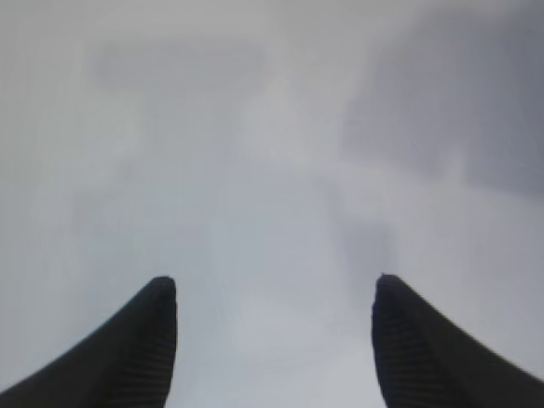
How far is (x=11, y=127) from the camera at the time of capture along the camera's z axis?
1.027 feet

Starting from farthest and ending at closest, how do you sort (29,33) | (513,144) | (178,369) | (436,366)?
(29,33), (178,369), (513,144), (436,366)

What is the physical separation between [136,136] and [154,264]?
76mm

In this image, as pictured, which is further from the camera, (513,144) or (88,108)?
(88,108)

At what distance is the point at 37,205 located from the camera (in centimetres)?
30.7

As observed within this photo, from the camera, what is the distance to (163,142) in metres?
0.262

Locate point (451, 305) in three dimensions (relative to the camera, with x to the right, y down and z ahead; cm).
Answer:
(7.8, 4.4, 20.3)

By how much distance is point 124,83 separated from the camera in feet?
0.888

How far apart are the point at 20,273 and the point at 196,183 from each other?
0.157 m

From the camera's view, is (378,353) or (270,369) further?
(270,369)

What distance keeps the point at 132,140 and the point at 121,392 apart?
209mm

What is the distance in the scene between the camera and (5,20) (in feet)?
1.016

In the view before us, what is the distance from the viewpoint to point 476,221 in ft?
0.645

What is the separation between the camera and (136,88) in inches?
10.52

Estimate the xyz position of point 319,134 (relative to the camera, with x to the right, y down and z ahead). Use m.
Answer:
(0.023, -0.034, 0.222)

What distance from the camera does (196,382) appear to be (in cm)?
26.2

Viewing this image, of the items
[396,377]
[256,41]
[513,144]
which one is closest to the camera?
[396,377]

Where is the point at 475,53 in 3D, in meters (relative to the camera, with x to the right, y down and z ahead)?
(0.085, -0.063, 0.192)

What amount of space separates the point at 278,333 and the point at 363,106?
0.399 feet

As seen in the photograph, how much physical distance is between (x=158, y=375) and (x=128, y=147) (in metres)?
0.193

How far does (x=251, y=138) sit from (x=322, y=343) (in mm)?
109

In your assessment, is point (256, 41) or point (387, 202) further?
point (256, 41)

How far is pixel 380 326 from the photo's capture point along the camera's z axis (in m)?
0.111
